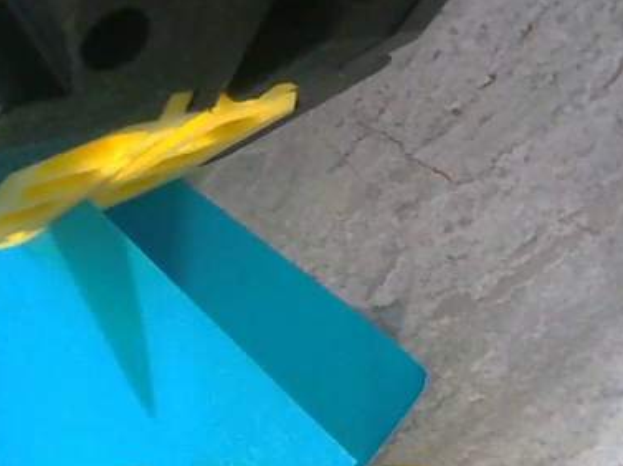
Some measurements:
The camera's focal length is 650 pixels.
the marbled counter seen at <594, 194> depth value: 4.6 inches.
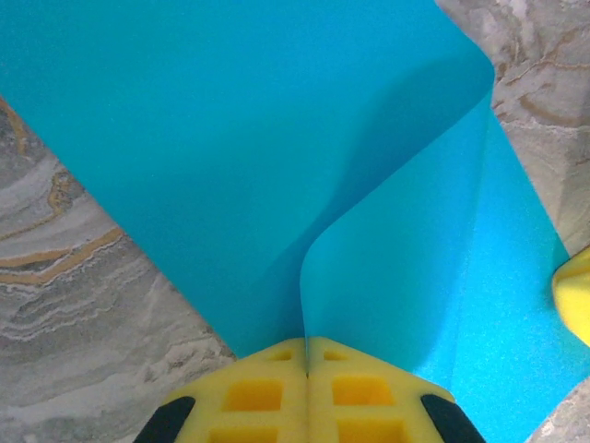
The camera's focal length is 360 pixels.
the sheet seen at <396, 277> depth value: 3.8 inches.
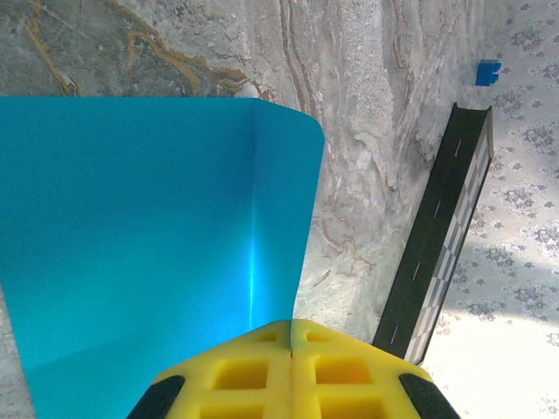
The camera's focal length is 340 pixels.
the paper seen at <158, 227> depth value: 4.8 inches.
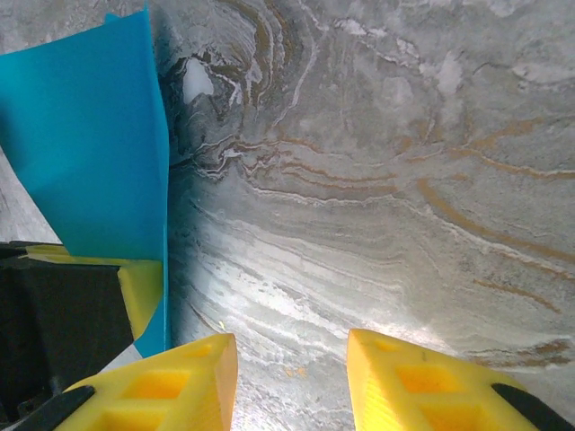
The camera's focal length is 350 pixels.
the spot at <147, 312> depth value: 6.6 inches.
